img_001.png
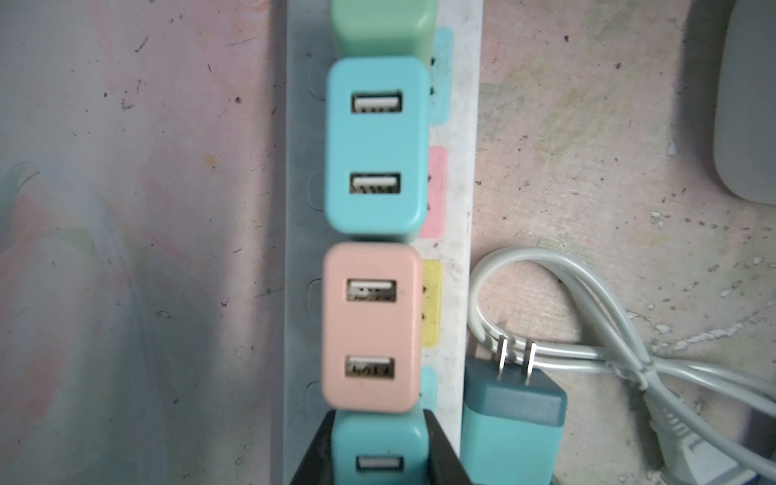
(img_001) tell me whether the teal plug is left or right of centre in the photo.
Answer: Right
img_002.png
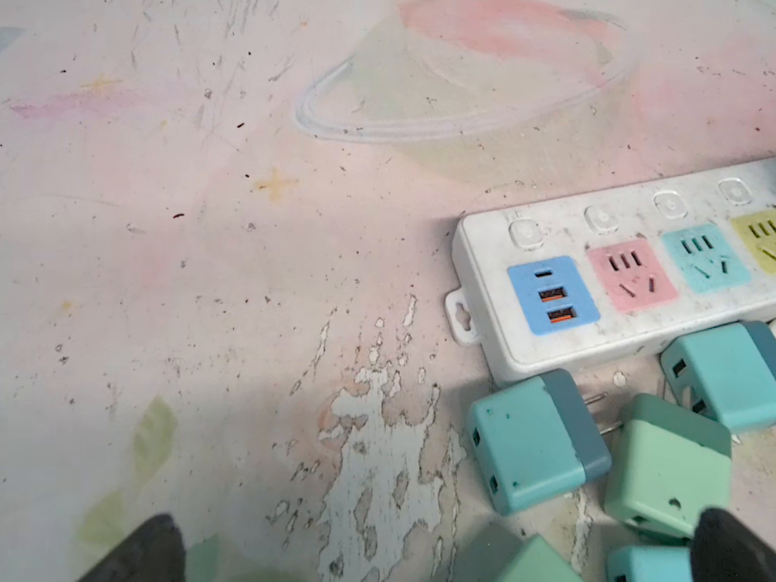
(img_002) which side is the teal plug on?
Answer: Right
